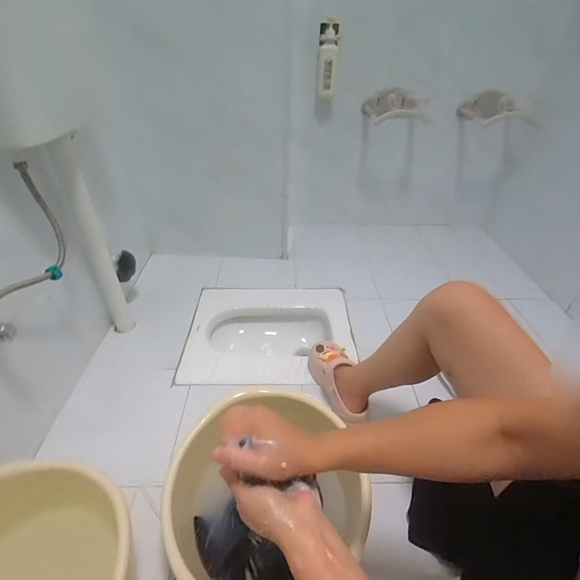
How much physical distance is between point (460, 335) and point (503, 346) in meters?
0.06

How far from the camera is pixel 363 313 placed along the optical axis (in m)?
1.15

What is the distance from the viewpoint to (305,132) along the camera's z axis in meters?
1.38

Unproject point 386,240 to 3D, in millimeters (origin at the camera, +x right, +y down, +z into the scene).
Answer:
(554, -283, 1859)

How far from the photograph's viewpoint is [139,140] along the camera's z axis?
1.49 metres

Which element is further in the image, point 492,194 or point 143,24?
point 492,194

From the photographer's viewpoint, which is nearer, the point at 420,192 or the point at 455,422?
the point at 455,422

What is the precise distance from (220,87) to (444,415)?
4.179 feet

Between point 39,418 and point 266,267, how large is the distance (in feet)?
3.64

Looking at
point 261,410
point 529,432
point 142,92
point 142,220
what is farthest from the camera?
point 142,220

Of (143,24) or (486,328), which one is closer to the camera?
(486,328)

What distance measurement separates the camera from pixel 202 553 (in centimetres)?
56.6

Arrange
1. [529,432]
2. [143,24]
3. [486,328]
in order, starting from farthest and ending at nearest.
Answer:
[143,24] → [486,328] → [529,432]

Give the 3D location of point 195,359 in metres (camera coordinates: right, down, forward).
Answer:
(-0.282, 0.206, 0.962)

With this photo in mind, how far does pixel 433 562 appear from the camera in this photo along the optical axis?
1.944 feet

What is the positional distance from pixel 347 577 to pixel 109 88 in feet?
5.67

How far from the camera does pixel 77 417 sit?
2.445 ft

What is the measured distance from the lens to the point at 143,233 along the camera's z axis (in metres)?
1.50

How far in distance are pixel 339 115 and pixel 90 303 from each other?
114.7cm

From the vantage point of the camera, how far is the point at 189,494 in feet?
2.09

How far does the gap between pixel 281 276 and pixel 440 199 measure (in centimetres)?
87.8

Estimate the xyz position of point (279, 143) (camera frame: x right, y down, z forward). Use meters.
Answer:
(-0.044, -0.626, 1.382)

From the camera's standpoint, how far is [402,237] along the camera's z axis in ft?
6.02
